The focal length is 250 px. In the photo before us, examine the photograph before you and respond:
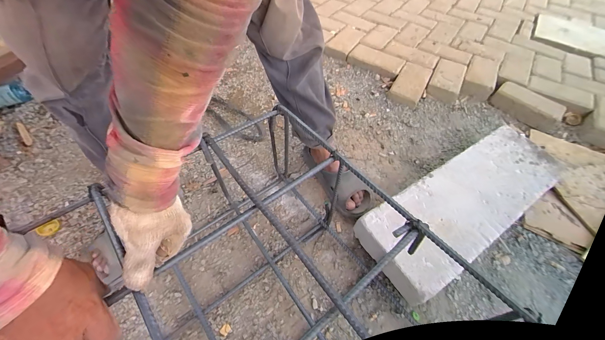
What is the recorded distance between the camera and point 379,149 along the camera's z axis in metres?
0.762

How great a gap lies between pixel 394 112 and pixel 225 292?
0.723 metres

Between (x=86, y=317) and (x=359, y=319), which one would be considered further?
(x=359, y=319)

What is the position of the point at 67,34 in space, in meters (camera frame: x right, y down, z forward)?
(-0.315, -0.182, 0.342)

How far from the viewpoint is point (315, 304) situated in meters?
0.520

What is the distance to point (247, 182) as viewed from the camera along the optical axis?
27.84 inches

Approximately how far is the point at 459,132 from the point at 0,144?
1.360 m

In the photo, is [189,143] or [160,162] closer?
[160,162]

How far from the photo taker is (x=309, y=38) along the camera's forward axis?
1.592ft

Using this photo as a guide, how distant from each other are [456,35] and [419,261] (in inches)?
40.54

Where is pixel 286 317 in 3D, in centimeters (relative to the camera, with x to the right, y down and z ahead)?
(-3.2, 29.3, 50.6)

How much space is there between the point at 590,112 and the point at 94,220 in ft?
4.502

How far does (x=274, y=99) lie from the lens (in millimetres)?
888

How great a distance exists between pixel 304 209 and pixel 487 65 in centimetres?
83.4

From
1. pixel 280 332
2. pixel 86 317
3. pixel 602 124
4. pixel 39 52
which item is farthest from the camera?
pixel 602 124

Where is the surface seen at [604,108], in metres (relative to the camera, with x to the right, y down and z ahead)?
(0.901, -0.184, 0.760)

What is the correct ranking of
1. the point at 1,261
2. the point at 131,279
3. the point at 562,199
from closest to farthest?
the point at 1,261 → the point at 131,279 → the point at 562,199

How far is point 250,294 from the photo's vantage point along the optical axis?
536 mm

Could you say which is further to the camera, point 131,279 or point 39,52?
point 39,52

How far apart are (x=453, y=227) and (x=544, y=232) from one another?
23.7 cm

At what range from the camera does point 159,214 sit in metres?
0.285

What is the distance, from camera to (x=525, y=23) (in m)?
1.080

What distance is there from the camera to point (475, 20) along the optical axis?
1.128 meters
